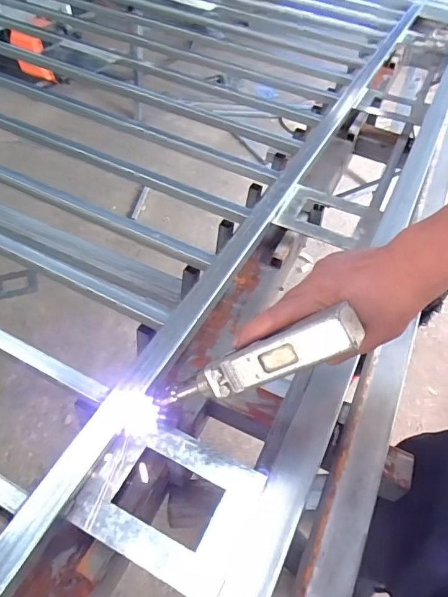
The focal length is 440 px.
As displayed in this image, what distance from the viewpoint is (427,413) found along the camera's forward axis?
1441mm

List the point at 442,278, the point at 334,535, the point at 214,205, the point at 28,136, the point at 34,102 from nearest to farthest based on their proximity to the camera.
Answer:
the point at 442,278
the point at 334,535
the point at 214,205
the point at 28,136
the point at 34,102

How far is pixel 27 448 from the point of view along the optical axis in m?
1.205

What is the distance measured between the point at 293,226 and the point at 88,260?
14.29 inches

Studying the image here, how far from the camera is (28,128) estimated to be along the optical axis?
2.532ft

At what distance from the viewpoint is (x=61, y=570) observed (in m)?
0.408

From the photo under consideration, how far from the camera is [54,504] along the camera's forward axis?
38.8cm

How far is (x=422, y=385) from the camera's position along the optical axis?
149.9 centimetres

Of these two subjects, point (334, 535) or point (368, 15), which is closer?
point (334, 535)

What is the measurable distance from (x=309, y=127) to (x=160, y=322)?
0.588 metres

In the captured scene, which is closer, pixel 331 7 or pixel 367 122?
pixel 367 122

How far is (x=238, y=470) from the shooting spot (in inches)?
17.09

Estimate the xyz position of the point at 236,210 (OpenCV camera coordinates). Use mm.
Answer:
(19, -136, 679)

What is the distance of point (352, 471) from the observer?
1.467 ft

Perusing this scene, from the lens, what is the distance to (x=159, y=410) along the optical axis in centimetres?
46.3

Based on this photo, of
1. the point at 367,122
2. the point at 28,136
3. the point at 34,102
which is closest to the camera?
the point at 28,136

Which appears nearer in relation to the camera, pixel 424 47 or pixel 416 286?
pixel 416 286

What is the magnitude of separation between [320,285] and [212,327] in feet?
0.882

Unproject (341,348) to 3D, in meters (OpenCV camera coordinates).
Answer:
(0.087, 0.037, 0.327)

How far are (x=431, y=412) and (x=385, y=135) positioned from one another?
914 mm

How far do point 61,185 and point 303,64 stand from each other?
110.7cm

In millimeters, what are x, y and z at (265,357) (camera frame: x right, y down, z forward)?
(33, 48, 359)

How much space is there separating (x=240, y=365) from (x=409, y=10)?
148.4cm
